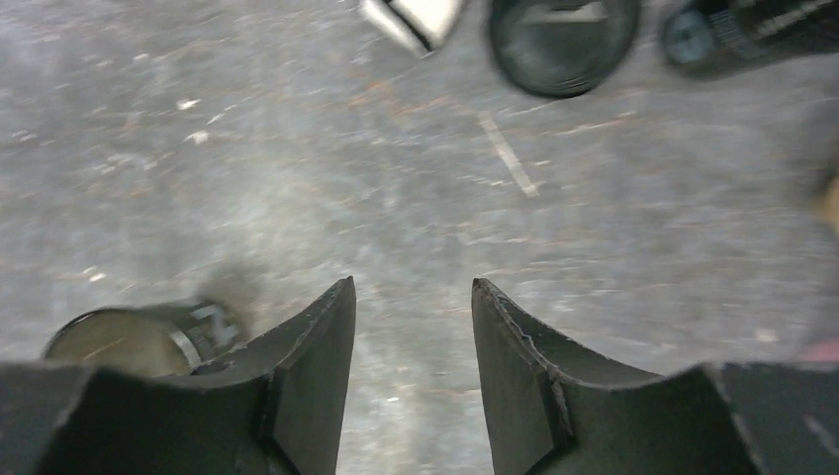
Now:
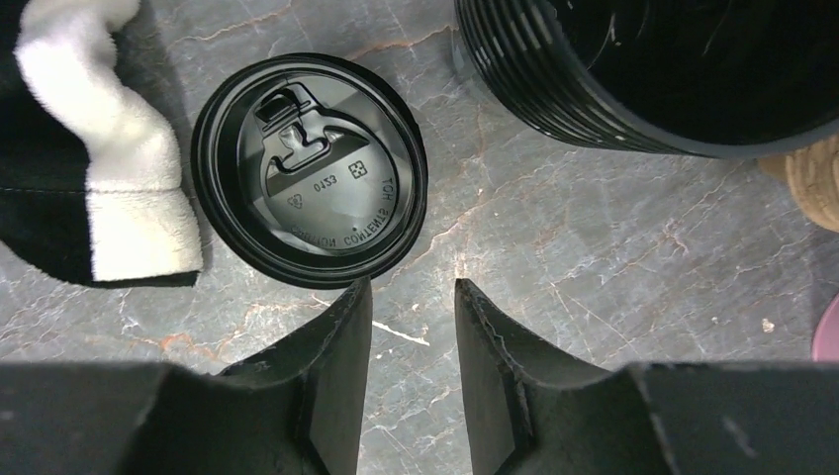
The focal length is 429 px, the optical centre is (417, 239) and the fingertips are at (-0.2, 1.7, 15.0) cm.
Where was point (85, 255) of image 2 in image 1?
out of view
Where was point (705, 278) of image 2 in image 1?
[738, 270]
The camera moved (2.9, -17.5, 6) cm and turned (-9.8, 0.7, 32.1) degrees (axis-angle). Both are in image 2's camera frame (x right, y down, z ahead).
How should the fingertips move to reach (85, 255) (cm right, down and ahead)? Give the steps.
Same point in image 1: out of view, so can't triangulate
Depth ≈ 17.4 cm
Right of the camera = (x - centre x) · depth / focal length = (85 - 417) · 17.4 / 429 = -13.5 cm
Down from the camera = (y - centre y) · depth / focal length = (255 - 239) · 17.4 / 429 = 0.6 cm
Offset = (right, down, depth) - fingertips = (-13.5, 0.6, 17.4) - (-0.2, 1.7, 15.0) = (-13.3, -1.1, 2.4) cm
If I closed now, would that point be between the fingertips? no
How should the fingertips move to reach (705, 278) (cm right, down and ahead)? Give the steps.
Same point in image 1: (738, 270)
Lens distortion: small
With the camera's turn undone = (738, 270) rotated by (9.8, -0.7, -32.1) degrees = (688, 21)
Parallax in y = 21 - 278 = -257 px
Pixels from centre = 21 - 239 = -218 px
Depth = (focal length · move down - pixels from centre · move ahead) / parallax = (429 · (-17.5) - (-218) · 6) / (-257) = (-7507.5 - (-1308)) / (-257) = -6199.5 / (-257) = 24.1 cm
Right of the camera ≈ 16.4 cm
Down from the camera ≈ 2.2 cm
Offset = (right, down, depth) - fingertips = (16.4, 2.2, 24.1) - (-0.2, 1.7, 15.0) = (16.6, 0.5, 9.1) cm
If I closed now, would that point be between the fingertips? no
